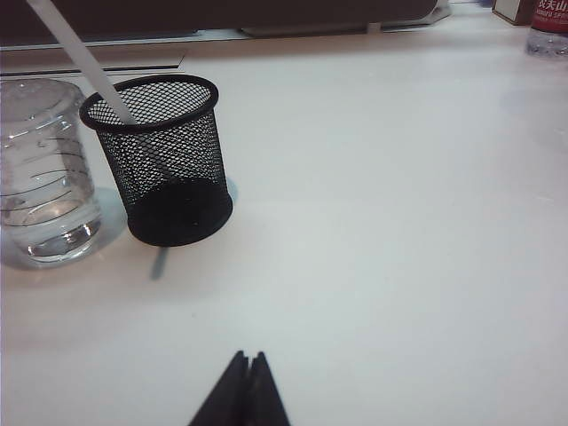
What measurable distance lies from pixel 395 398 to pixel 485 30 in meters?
0.712

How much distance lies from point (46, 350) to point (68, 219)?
0.087 meters

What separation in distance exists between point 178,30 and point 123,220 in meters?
0.508

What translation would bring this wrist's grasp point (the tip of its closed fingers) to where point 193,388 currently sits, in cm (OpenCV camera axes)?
(-4.2, 5.7, 12.0)

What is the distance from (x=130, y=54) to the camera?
67.0cm

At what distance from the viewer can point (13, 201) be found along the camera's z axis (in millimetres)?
253

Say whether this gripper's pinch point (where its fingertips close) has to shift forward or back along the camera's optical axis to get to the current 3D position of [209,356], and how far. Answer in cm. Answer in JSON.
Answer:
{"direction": "forward", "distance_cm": 13.4}

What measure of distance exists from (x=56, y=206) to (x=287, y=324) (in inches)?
6.74

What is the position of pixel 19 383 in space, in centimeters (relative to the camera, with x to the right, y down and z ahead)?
(-14.8, 9.4, 22.0)

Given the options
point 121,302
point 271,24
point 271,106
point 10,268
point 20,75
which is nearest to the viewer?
point 121,302

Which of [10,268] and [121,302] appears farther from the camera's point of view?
[10,268]

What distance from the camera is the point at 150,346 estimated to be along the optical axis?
236 mm

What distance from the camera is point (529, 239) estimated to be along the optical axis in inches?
11.66

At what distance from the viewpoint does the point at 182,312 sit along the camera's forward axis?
0.254m

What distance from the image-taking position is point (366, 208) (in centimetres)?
33.1

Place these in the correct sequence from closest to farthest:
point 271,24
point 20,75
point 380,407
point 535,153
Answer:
point 380,407, point 535,153, point 20,75, point 271,24

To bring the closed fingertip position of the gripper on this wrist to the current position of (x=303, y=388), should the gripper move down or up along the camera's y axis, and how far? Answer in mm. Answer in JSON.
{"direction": "down", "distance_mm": 56}

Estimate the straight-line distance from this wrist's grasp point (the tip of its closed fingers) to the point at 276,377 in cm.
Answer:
13.4

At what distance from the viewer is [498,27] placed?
72.8 centimetres

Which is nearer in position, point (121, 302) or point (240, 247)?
point (121, 302)

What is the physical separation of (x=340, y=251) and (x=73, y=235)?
0.191 metres

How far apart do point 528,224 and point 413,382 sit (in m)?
0.170

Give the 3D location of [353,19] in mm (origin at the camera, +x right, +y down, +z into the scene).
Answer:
(112, -334, 703)

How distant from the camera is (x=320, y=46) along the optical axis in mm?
672

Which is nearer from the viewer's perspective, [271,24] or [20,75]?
[20,75]

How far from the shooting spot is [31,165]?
24.5 centimetres

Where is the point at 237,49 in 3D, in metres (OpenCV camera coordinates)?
(-0.086, -0.270, 0.673)
